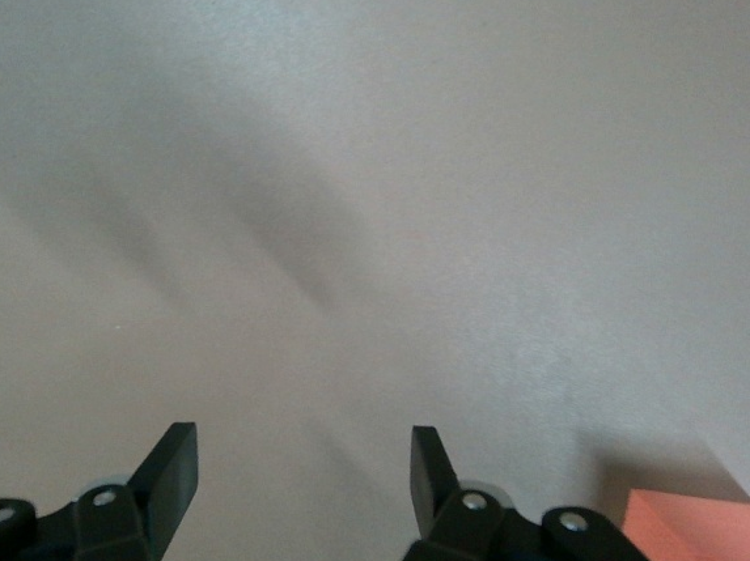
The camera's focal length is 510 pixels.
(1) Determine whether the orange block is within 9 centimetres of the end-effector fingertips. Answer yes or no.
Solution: no
